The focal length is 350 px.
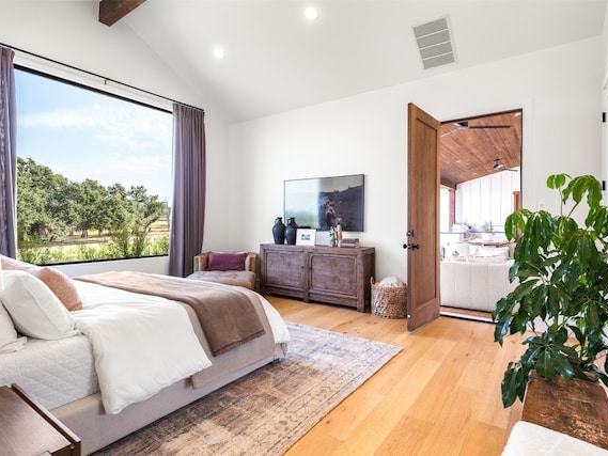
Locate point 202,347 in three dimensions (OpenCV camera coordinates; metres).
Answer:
(-0.58, 0.69, 2.03)

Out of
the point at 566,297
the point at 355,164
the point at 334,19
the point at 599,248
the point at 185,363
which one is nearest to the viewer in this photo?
the point at 566,297

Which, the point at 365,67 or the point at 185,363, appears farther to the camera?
the point at 365,67

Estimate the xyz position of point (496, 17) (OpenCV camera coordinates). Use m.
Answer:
(1.74, -1.90, 3.19)

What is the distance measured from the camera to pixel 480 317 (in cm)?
383

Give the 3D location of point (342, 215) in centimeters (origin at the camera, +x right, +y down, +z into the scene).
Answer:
(51, -17, 468)

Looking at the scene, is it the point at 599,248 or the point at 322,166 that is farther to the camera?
the point at 322,166

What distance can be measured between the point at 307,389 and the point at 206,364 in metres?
0.66

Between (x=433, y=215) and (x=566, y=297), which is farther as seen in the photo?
(x=433, y=215)

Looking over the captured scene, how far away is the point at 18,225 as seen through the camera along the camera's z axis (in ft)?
11.7

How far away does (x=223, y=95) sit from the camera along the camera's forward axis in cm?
524

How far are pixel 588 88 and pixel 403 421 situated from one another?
3.33 meters

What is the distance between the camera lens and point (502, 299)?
1.80 meters

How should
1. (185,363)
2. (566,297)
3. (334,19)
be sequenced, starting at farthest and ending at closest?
(334,19) → (185,363) → (566,297)

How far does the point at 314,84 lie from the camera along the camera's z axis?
15.0 ft

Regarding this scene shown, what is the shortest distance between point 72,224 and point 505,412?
437cm

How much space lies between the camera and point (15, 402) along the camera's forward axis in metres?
1.09

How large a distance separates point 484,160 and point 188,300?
913 centimetres

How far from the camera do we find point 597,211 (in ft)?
5.24

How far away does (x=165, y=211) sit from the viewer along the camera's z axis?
4.91 m

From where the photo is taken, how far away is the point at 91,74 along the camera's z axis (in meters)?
4.03

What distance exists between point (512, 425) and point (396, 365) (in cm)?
87

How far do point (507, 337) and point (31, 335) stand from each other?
345cm
